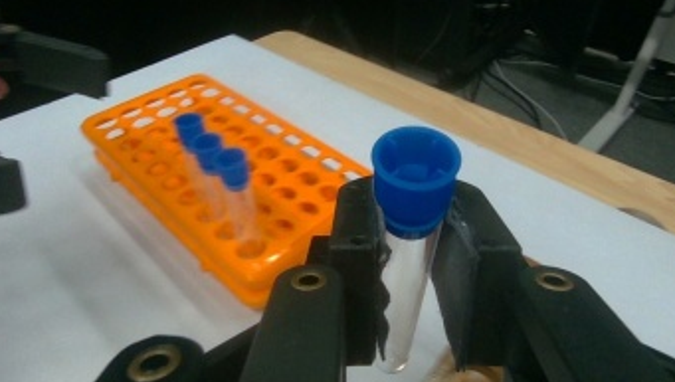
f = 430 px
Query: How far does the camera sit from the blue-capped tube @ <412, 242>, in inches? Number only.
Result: 3
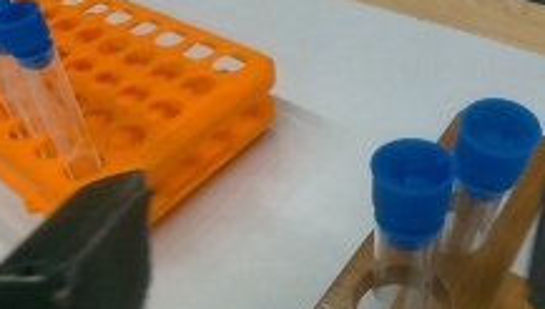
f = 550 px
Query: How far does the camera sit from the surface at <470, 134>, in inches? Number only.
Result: 4
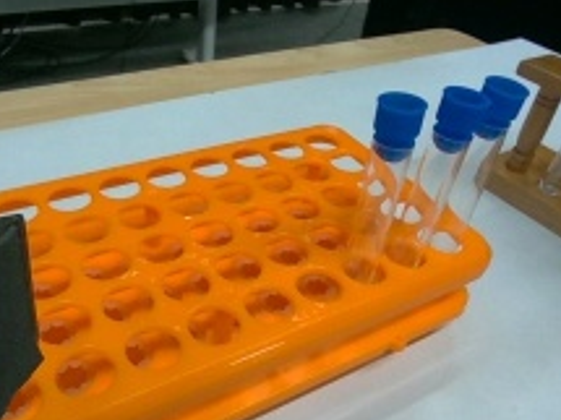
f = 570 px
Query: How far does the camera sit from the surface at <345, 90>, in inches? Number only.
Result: 19
